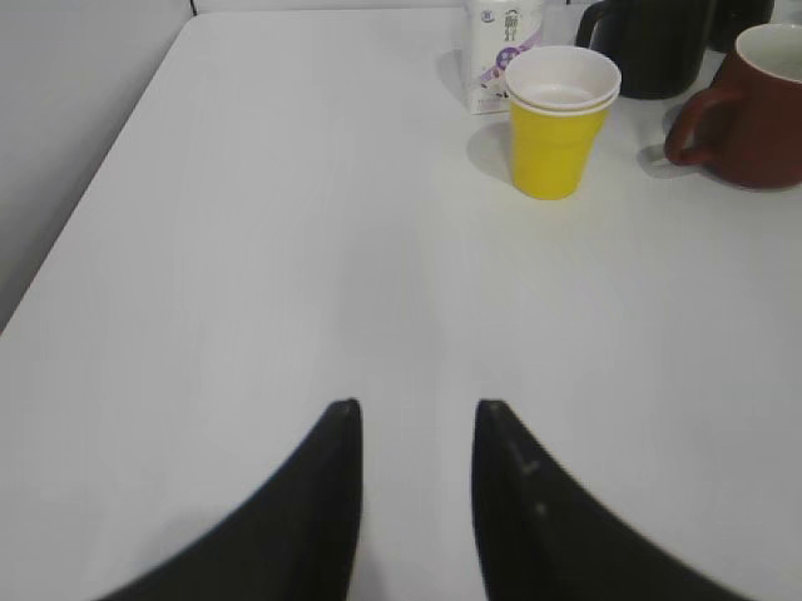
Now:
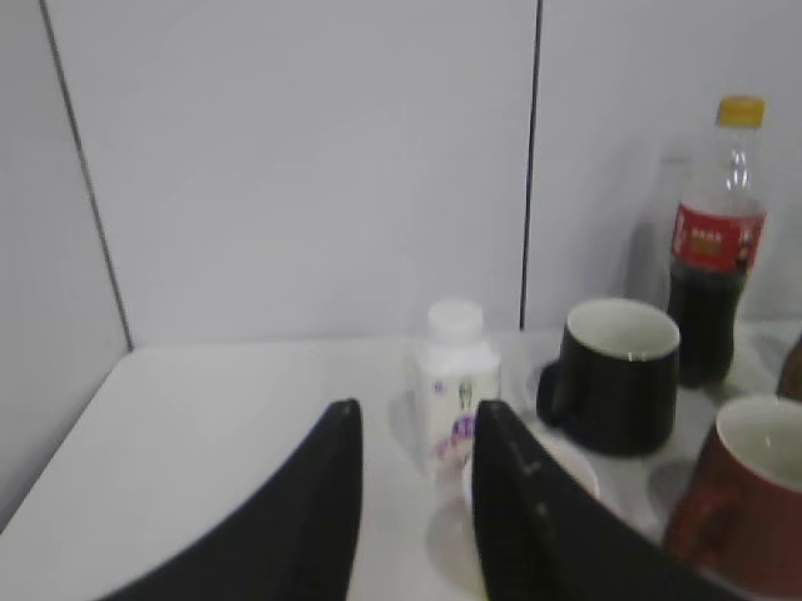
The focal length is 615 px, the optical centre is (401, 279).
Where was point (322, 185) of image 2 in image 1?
out of view
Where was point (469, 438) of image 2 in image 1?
[509, 71]
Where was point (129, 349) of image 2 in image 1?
[194, 14]
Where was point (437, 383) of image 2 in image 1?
[485, 13]
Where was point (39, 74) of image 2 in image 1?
out of view
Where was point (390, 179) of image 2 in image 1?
out of view
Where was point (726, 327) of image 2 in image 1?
out of view
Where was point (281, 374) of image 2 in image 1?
[336, 35]
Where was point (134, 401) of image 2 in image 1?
[207, 51]
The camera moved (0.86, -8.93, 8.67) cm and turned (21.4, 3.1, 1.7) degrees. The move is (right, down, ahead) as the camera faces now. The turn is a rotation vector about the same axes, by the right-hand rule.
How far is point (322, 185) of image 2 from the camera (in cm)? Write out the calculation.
Match in image 1: out of view, so can't triangulate
Depth by eye ≈ 56.7 cm
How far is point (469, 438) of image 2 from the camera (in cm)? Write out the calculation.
Match in image 1: (509, 71)
Lens distortion: small
With the camera's turn undone = (509, 71) rotated by (-21.4, -3.1, -1.7) degrees = (467, 306)
Parallax in y = 306 - 438 = -132 px
Pixels from centre = 306 - 279 = 27 px
Depth = (focal length · move down - pixels from centre · move ahead) / parallax = (615 · (-8.93) - 27 · 8.67) / (-132) = (-5491.95 - 234.09) / (-132) = -5726.04 / (-132) = 43.4 cm
